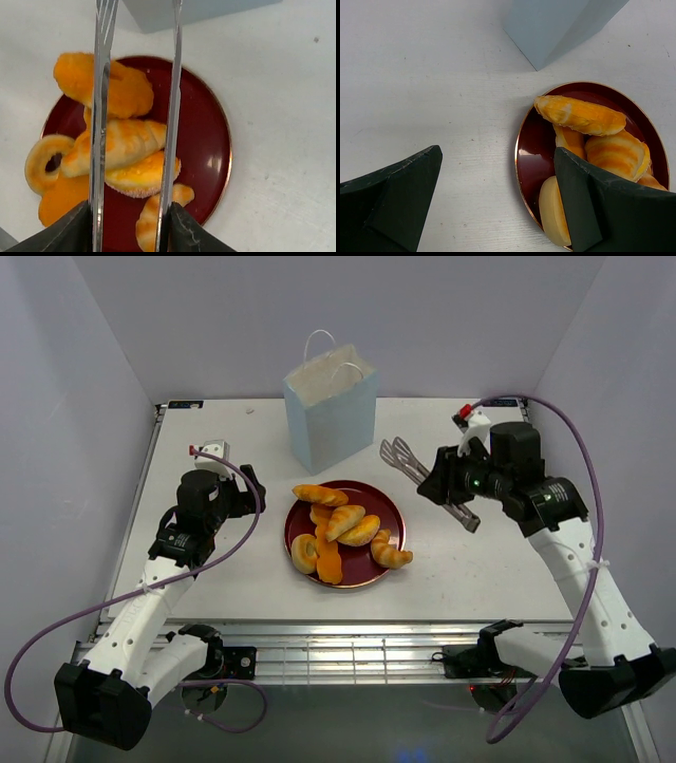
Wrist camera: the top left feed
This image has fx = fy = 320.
Ignoring sideways offset, the bread @ (119, 146) is ahead of the fingertips along the approach axis by 19.3 cm.
Centering the tool tip on the bread @ (119, 146) calls for a sideways translation of 2.4 cm left.
